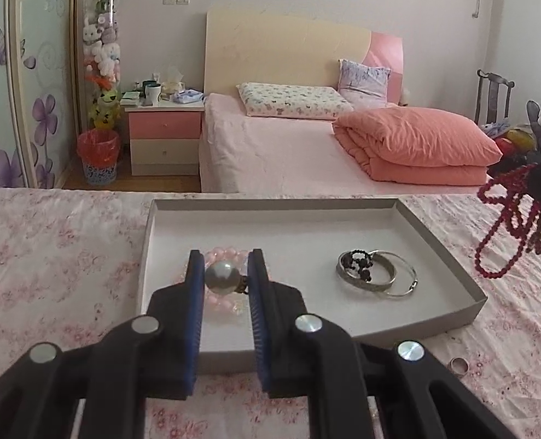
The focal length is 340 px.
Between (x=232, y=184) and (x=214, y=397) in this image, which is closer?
(x=214, y=397)

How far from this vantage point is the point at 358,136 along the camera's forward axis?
1473 mm

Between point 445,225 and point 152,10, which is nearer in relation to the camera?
point 445,225

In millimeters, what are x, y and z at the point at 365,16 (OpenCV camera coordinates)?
(737, -1434, 2046)

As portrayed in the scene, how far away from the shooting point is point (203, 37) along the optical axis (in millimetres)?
1904

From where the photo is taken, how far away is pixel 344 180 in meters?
1.271

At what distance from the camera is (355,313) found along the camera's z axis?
30.5 centimetres

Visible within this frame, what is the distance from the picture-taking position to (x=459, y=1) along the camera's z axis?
6.910 ft

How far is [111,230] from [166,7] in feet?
6.476

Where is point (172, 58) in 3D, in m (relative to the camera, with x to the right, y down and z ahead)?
(-0.623, -1.038, 1.929)

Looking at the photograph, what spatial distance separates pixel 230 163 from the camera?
1.268 m

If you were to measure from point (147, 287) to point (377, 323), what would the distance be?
0.215 m

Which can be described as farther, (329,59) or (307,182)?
(329,59)

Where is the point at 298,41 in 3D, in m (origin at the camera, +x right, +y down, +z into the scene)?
(0.217, -1.163, 1.999)

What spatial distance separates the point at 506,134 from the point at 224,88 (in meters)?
2.053

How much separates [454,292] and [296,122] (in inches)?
60.92

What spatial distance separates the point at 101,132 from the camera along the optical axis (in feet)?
5.943

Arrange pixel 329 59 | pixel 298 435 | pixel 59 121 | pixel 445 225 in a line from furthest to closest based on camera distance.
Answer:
pixel 329 59 > pixel 59 121 > pixel 445 225 > pixel 298 435

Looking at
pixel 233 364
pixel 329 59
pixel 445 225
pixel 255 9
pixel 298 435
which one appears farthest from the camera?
pixel 329 59

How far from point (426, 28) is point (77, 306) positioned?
9.485 feet

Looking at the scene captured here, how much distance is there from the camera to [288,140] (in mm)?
1527

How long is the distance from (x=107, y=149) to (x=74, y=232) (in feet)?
5.229

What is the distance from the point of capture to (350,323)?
294mm
